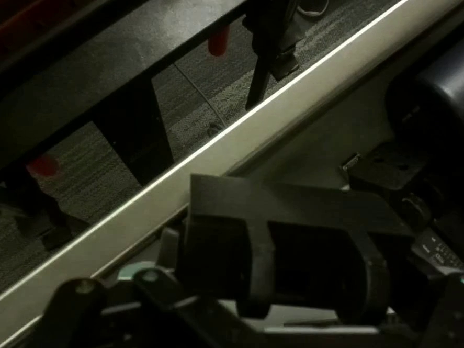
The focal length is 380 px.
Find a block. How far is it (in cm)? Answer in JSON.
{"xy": [284, 201], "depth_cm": 13.8}
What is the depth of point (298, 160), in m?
0.236
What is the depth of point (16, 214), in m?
0.255
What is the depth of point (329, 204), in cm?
14.0
